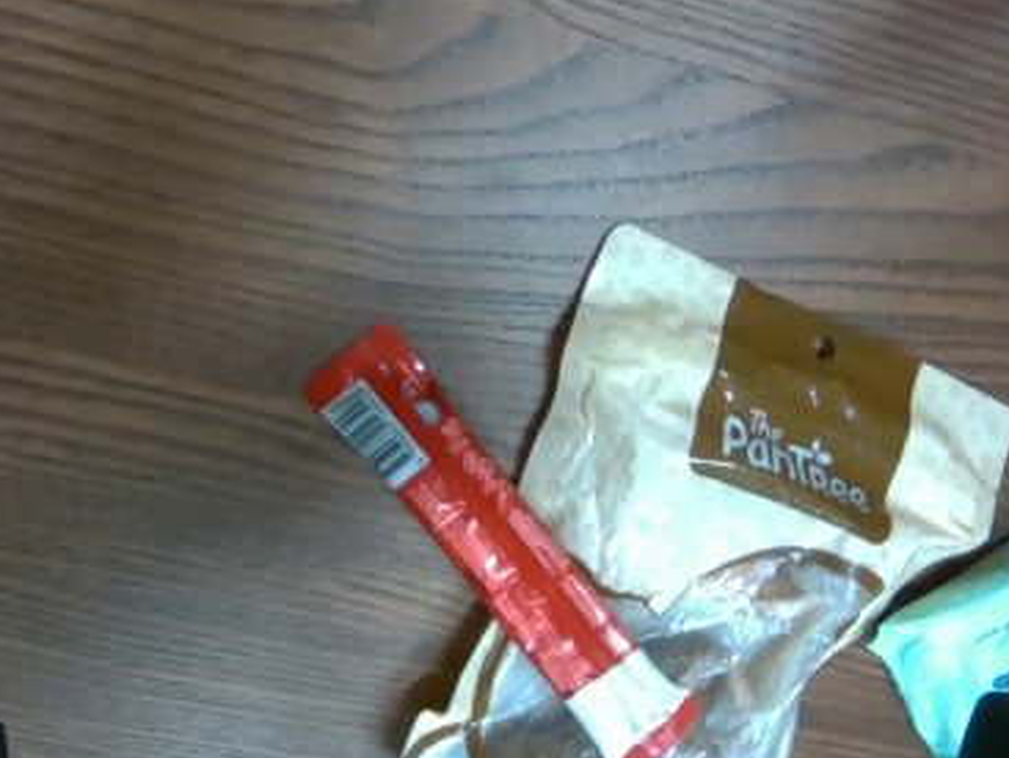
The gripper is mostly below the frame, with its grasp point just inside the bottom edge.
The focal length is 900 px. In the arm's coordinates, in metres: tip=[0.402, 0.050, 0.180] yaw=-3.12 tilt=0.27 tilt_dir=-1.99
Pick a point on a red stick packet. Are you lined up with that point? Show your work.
Red stick packet: at (373, 392)
Spot straight below the gripper: (396, 417)
Error right in the image ≈ -0.007 m
Error up in the image ≈ 0.007 m
Image right, in the arm's axes = (cos(yaw), sin(yaw)) = (cos(-3.12), sin(-3.12)) = (-1.000, -0.022)
Image up, in the arm's axes = (-sin(yaw), cos(yaw)) = (0.022, -1.000)
Move = error right × image right + error up × image up = -0.007 × (-1.000, -0.022) + 0.007 × (0.022, -1.000) = (0.007, -0.007) m
Target = tip + move = (0.402, 0.050) + (0.007, -0.007) = (0.409, 0.043) m
Length of the move = √(0.007² + (-0.007)²) = 0.010 m
Lined up (within 0.02 m)? 0.010 < 0.02, so yes
